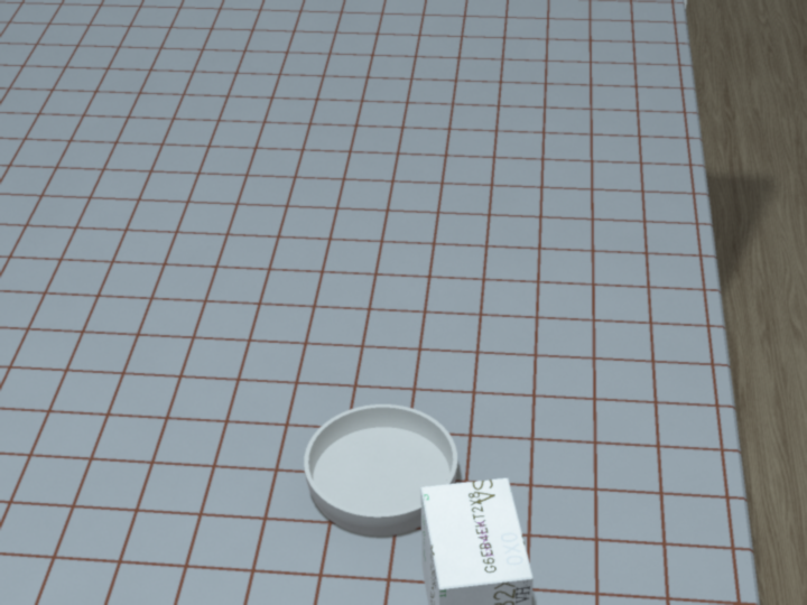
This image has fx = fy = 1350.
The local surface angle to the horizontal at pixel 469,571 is 0 degrees.
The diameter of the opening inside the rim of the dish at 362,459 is 3 in.
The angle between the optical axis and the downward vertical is 50 degrees.
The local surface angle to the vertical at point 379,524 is 6 degrees.
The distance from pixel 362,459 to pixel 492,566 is 7 in.
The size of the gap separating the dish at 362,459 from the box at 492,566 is 1 in.
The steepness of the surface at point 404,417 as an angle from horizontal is 86 degrees.
